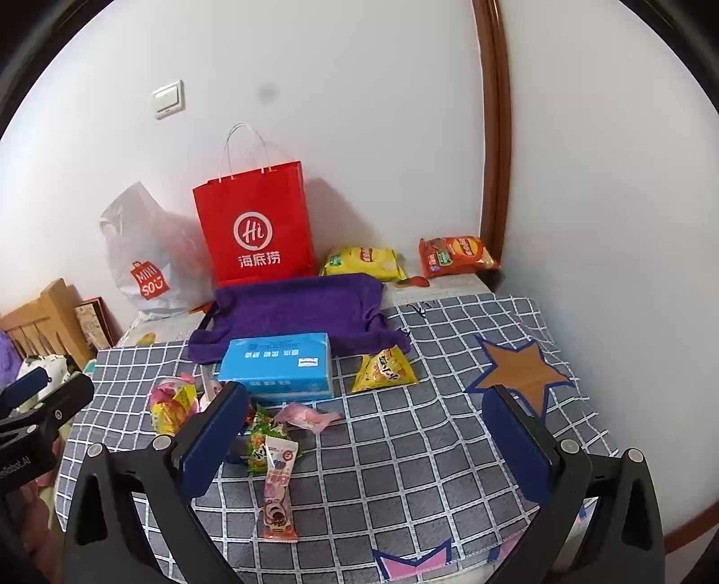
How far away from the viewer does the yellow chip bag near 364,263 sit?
Somewhere near 608 millimetres.
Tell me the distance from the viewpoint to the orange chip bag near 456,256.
630 millimetres from the camera.
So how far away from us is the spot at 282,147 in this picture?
Estimated at 509 millimetres.
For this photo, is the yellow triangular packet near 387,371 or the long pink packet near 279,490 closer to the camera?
Going with the long pink packet.
